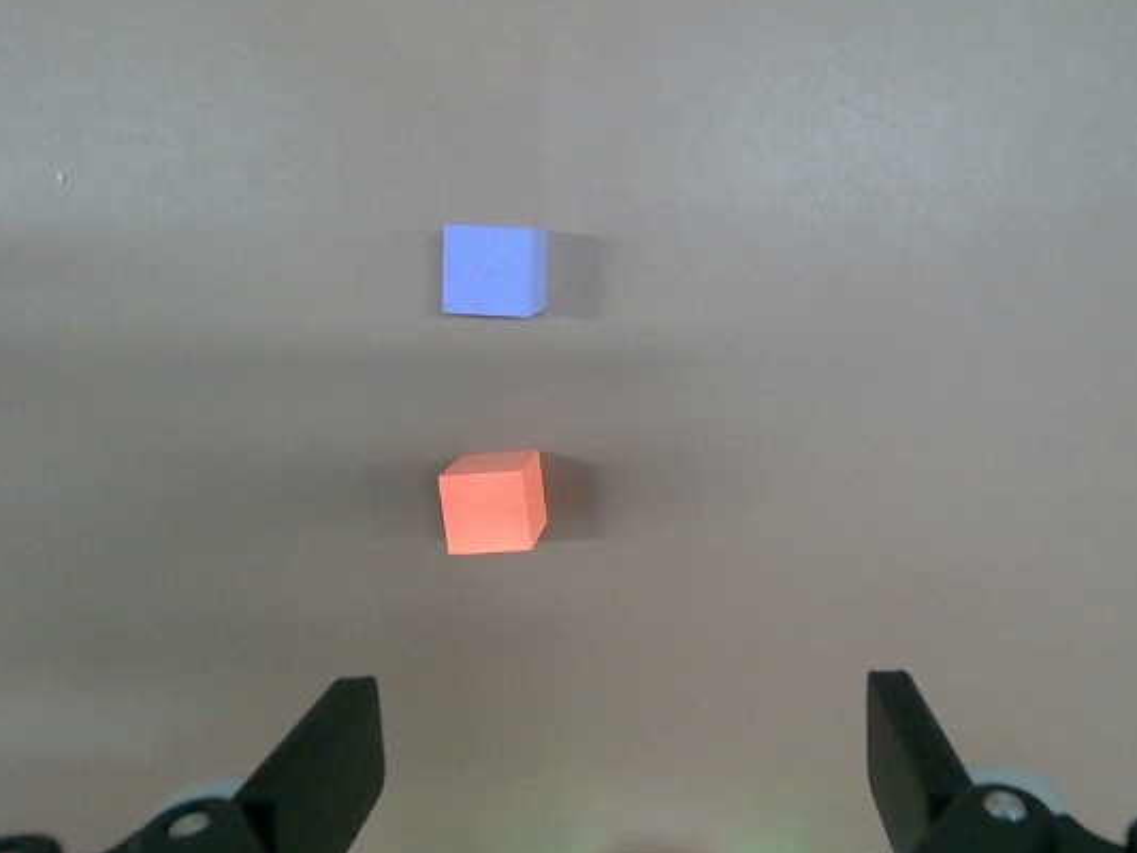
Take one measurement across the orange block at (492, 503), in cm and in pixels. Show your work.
Physical size ≈ 8.0 cm
Endpoints: (442, 509), (548, 498)
Size in the image = √((548 − 442)² + (509 − 498)²) = 107 px
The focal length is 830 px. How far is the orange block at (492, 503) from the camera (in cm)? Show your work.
Depth = focal length × physical size ÷ size in the image = 830 × 8.0 ÷ 107 = 62.1 cm
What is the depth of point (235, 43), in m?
0.59
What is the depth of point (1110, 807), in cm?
68.6
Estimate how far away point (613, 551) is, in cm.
66.0
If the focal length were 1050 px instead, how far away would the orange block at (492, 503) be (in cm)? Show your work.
Depth = focal length × physical size ÷ size in the image = 1050 × 8.0 ÷ 107 = 78.5 cm
